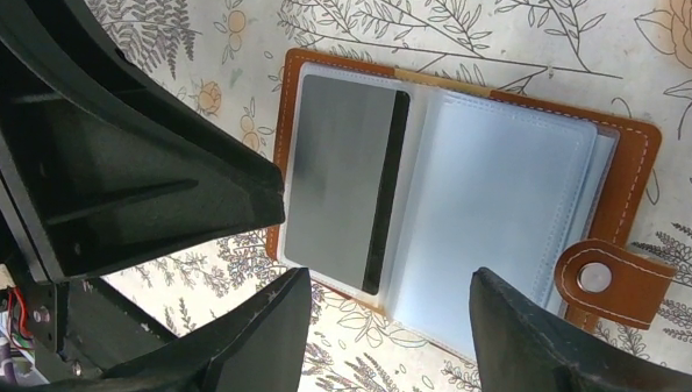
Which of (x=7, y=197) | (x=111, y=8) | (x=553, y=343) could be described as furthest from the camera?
(x=111, y=8)

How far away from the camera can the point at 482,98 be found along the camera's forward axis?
6.96 inches

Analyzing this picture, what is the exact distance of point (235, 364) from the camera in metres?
0.082

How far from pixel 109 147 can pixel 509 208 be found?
5.48 inches

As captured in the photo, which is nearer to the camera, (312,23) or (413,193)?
(413,193)

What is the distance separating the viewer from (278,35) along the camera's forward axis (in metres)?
0.245

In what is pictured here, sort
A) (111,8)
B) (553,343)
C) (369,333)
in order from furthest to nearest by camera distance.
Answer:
(111,8), (369,333), (553,343)

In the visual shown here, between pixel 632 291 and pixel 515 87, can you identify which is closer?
pixel 632 291

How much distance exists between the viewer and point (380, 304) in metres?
0.215

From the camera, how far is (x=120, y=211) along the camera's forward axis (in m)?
0.188

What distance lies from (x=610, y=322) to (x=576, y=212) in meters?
0.041

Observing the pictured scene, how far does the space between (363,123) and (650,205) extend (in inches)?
4.33

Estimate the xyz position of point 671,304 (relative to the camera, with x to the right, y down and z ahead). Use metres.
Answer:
(0.105, 0.035, 0.152)

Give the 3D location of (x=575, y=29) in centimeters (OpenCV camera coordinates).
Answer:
(7.6, -5.5, 16.2)

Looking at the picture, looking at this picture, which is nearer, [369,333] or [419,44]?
[419,44]

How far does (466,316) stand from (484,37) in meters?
0.104

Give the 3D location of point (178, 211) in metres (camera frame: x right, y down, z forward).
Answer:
(-0.061, 0.006, 0.192)

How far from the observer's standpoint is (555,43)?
16.7 cm

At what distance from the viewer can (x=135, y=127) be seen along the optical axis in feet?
0.569

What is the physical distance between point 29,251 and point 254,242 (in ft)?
0.374

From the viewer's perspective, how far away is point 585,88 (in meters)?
0.162

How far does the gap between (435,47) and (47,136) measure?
0.139 metres

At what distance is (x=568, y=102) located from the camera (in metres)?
0.166
